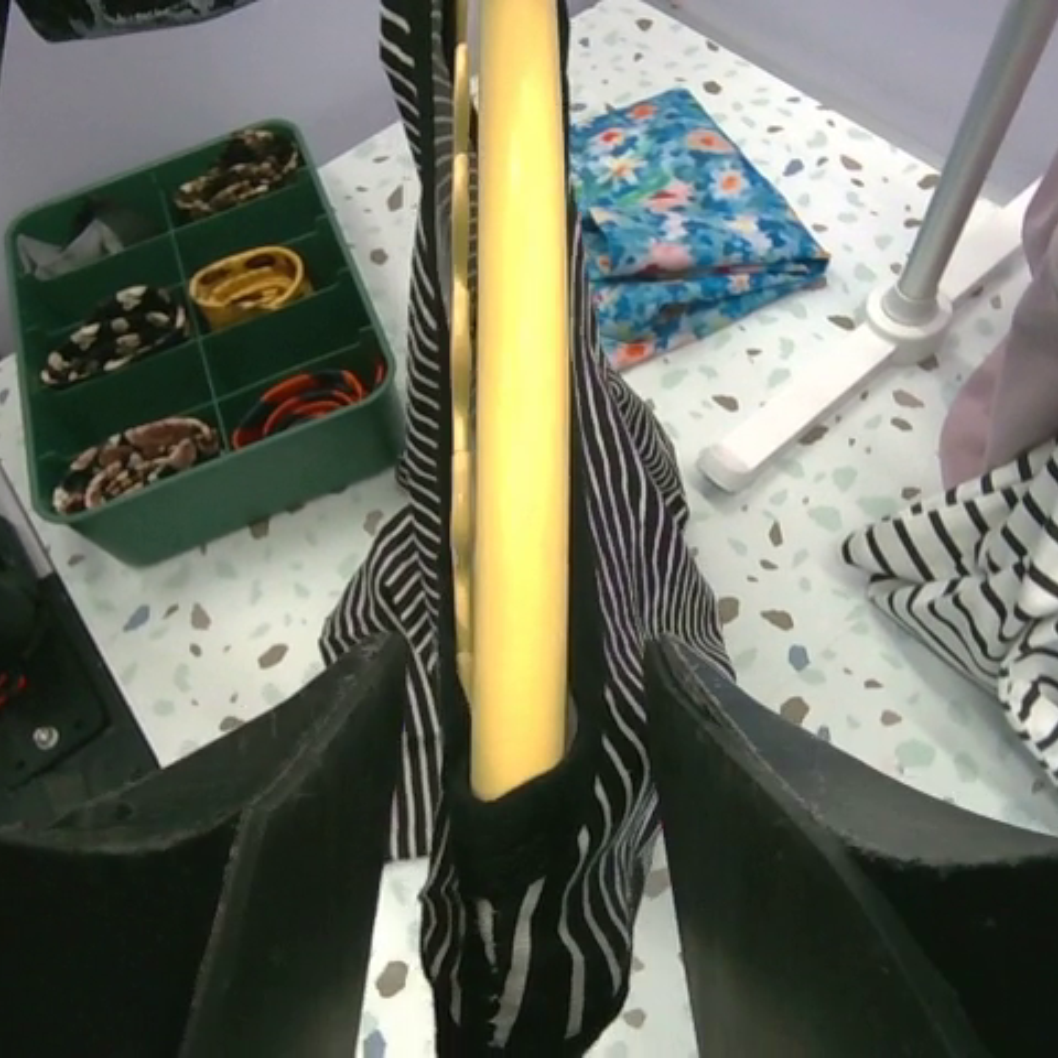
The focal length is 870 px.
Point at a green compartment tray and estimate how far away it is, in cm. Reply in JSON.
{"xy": [210, 375], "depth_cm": 57.5}
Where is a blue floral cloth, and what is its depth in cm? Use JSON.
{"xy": [695, 243], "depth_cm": 59.2}
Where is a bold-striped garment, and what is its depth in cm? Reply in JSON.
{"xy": [1056, 574], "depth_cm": 37.8}
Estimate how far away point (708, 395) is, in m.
0.60
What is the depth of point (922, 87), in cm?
67.5
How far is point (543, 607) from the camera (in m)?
0.10
